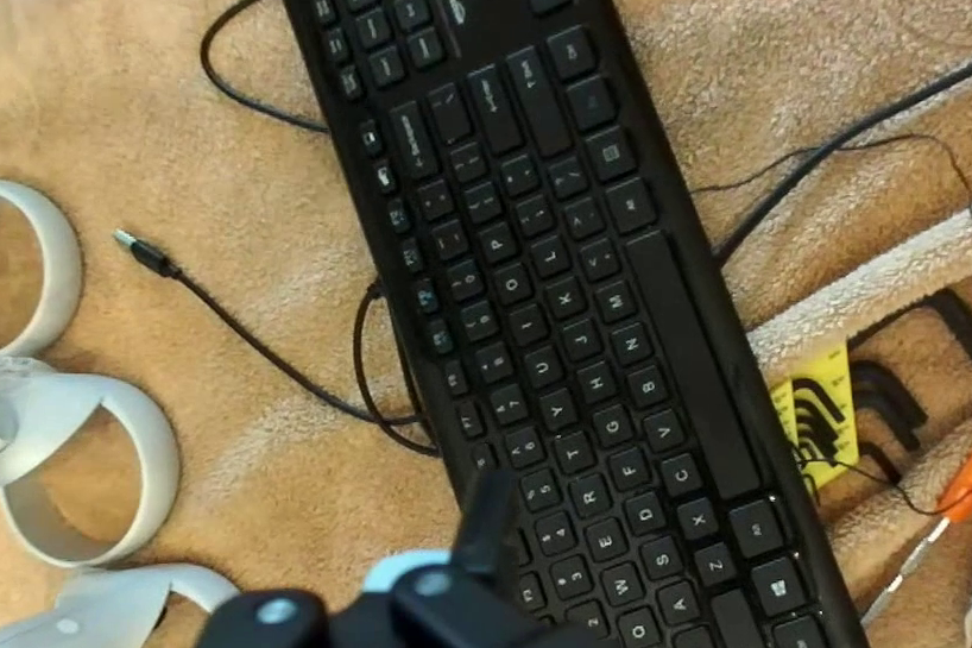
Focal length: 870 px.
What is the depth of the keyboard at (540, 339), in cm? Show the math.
Physical span ≈ 13.6 cm
Opposite edges: (419, 388), (719, 269)
Span in the image = sqrt((719 - 419)^2 + (388 - 269)^2) = 323 px
Depth = focal length * physical span / span in the image = 870 * 13.6 / 323 = 36.6 cm
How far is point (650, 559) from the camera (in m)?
0.348
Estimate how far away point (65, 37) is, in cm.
45.0
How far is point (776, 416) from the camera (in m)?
0.349
